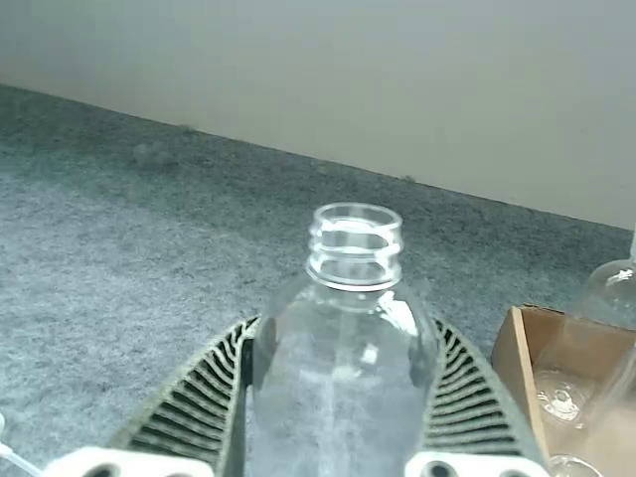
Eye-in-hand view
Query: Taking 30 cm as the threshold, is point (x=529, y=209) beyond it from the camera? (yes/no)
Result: Yes.
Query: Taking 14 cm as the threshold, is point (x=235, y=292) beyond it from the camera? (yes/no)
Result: Yes.
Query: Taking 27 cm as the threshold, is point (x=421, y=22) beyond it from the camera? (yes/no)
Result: Yes.
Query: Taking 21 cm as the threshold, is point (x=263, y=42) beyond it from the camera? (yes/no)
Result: Yes.
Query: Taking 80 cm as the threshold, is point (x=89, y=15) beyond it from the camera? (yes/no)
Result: No.
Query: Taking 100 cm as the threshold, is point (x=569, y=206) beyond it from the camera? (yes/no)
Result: No.
